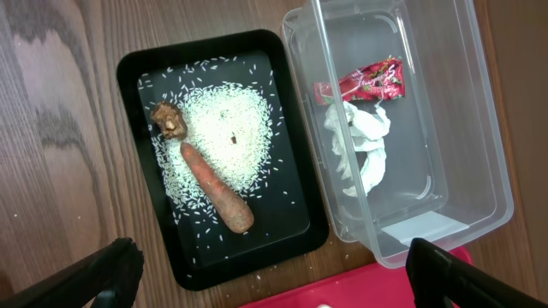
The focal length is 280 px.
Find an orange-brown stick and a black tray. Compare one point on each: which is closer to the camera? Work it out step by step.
Orange-brown stick: pixel (231, 206), depth ≈ 32.4 cm
Black tray: pixel (289, 229), depth ≈ 37.2 cm
Compare the depths: 32.4 < 37.2
Closer: orange-brown stick
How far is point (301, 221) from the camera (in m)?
0.376
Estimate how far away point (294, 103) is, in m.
0.349
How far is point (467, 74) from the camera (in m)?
0.337
